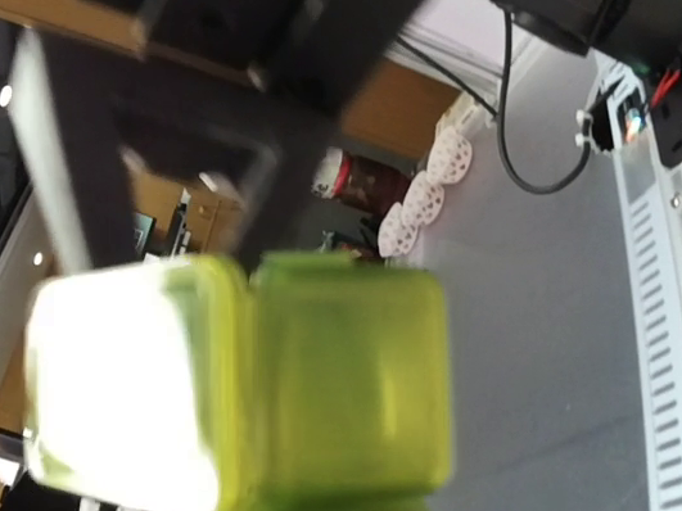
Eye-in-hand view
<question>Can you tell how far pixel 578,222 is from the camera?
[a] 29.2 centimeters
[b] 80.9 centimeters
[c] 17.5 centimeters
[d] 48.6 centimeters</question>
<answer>[d]</answer>
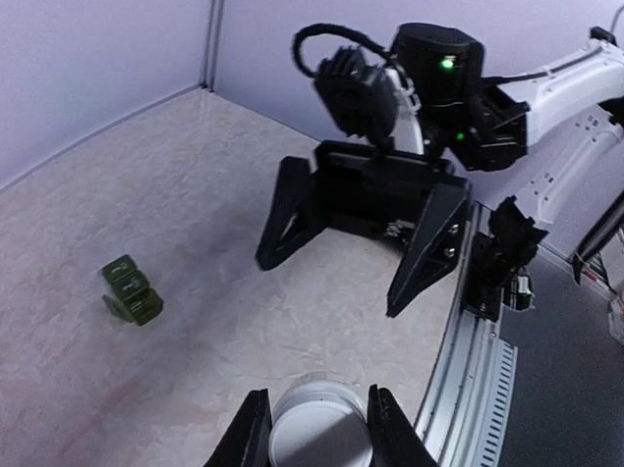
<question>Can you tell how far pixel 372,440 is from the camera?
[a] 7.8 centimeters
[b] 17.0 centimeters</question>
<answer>[a]</answer>
